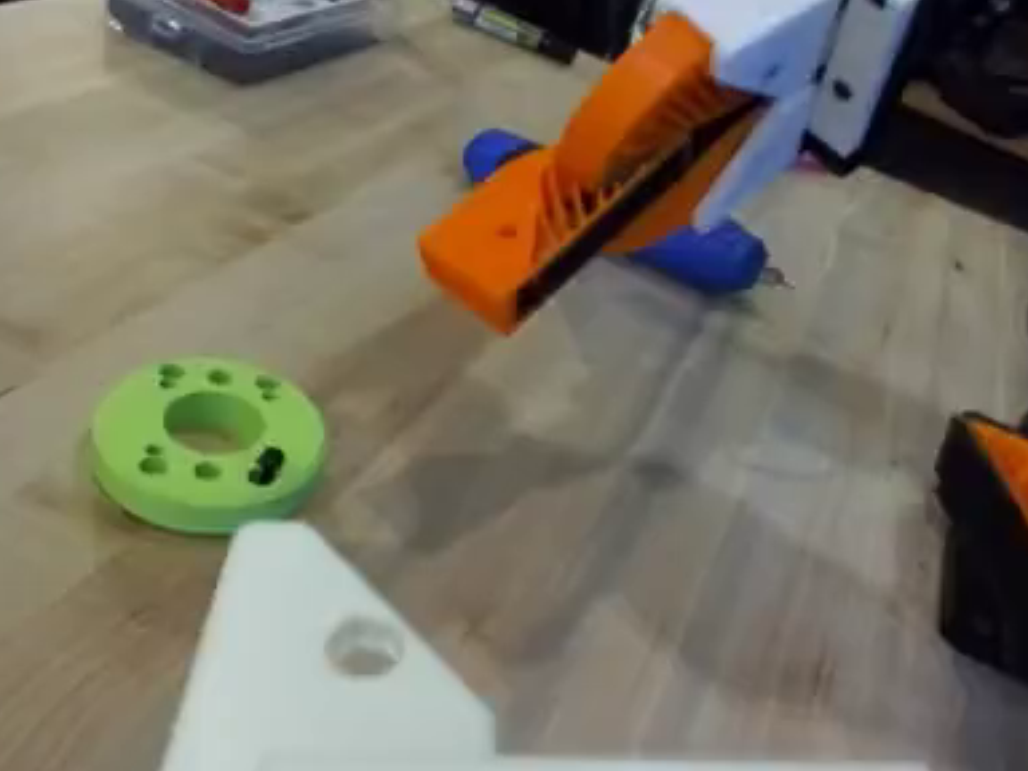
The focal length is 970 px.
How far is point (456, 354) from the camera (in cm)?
49.7
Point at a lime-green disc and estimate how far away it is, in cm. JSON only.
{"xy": [207, 429], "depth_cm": 40.1}
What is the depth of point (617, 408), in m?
0.496
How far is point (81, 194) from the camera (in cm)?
52.6
